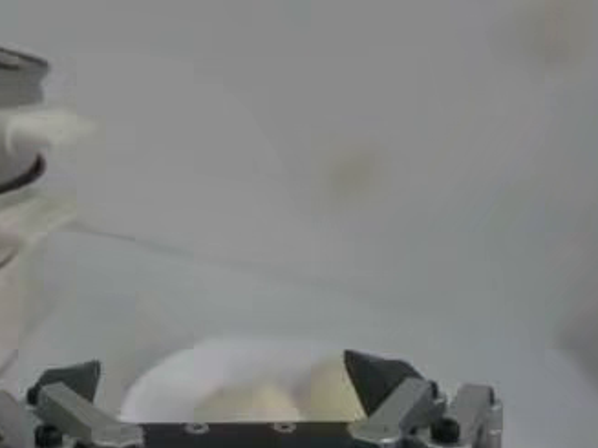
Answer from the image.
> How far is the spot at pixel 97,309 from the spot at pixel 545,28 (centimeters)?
51.4
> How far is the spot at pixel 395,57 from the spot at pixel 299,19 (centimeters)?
10.8
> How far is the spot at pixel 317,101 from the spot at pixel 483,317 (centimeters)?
29.7
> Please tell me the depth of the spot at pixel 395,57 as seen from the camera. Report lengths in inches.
25.3
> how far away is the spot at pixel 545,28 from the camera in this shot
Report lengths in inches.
24.9
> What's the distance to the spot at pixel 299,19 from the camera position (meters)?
0.640
